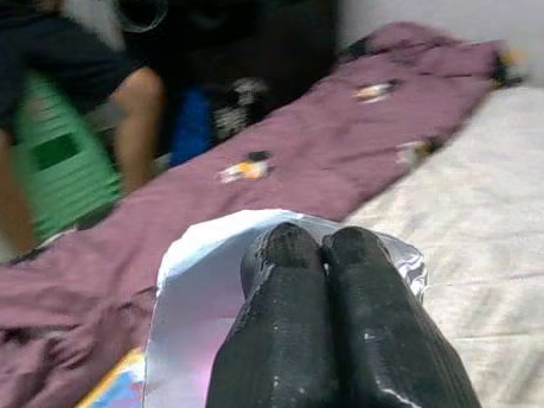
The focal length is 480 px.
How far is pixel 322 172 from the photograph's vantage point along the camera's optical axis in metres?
0.888

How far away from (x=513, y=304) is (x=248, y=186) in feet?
1.602

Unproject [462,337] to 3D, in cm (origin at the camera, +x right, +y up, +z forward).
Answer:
(22.8, -15.9, 56.3)

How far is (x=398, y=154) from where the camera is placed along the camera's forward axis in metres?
0.922

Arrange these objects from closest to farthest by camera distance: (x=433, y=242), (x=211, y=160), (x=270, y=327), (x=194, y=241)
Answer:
(x=270, y=327), (x=194, y=241), (x=433, y=242), (x=211, y=160)

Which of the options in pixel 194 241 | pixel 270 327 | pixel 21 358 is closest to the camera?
pixel 270 327

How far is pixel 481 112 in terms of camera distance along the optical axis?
110.8 centimetres

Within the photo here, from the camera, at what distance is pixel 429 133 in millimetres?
978

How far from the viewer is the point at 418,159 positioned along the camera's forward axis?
3.071 ft

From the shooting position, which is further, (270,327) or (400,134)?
(400,134)

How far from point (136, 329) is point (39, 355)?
119 millimetres

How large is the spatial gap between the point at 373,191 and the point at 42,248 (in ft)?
1.879

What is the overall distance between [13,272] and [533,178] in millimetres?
859

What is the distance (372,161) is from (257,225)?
82.5 centimetres

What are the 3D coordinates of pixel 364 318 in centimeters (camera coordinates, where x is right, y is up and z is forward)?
(1.2, -1.5, 6.4)

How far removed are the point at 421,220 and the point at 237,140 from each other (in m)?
0.481

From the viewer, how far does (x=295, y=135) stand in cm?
105.9

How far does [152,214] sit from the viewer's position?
2.816 feet

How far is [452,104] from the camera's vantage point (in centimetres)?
107.9

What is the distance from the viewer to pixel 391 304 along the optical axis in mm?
66

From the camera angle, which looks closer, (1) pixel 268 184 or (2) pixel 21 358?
(2) pixel 21 358

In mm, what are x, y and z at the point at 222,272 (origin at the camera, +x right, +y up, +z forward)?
(-11, -15, 107)

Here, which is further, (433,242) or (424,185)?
(424,185)
